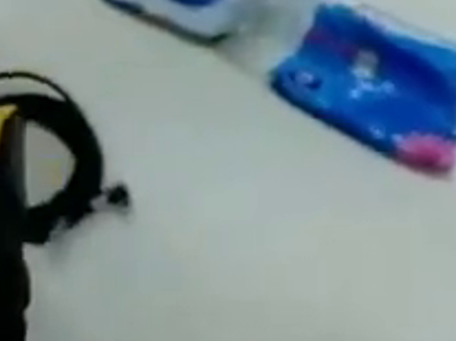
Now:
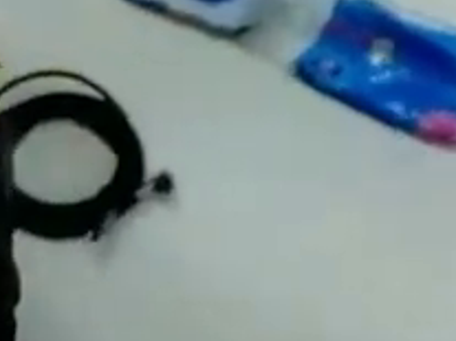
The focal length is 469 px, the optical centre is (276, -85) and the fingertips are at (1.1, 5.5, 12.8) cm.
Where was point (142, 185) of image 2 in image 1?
[98, 194]
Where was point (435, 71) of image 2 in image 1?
[421, 88]
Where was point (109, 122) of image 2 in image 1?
[70, 124]
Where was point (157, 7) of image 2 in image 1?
[134, 10]
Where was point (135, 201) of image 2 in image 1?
[90, 210]
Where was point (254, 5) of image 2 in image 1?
[236, 10]
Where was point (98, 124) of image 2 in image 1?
[59, 126]
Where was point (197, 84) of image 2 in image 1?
[168, 91]
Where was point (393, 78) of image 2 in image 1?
[376, 93]
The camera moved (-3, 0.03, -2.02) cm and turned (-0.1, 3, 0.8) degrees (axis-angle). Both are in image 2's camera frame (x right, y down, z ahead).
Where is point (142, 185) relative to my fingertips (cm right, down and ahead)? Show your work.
Same point in image 1: (98, 194)
Lens distortion: too large to triangulate
Depth ~ 22.4 cm
Right of the camera ~ -7.5 cm
Down from the camera ~ 15.2 cm
Offset = (right, down, depth) - fingertips = (-7.5, 15.2, 22.4) - (1.1, 5.5, 12.8) = (-8.6, 9.7, 9.6) cm
Would closing now pinch that exact spot? no
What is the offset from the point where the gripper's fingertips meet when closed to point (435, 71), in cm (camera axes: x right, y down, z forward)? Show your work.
Same point in image 1: (421, 88)
Lens distortion: large, but it mostly cancels out here
Without the rotation = (421, 88) rotated by (0.1, -3, -0.8) degrees = (397, 83)
Shift in x = 397 - 435 = -38 px
Pixels from centre = 397 - 276 = 121 px
Depth = (focal length * move right - pixels from centre * move ahead) / shift = (469 * (-3) - 121 * (-2.02)) / (-38) = (-1407 - (-244.42)) / (-38) = -1162.58 / (-38) = 30.6 cm
Right of the camera ~ 11.3 cm
Down from the camera ~ 11.1 cm
Offset = (right, down, depth) - fingertips = (11.3, 11.1, 30.6) - (1.1, 5.5, 12.8) = (10.2, 5.6, 17.8) cm
Would closing now pinch that exact spot? no
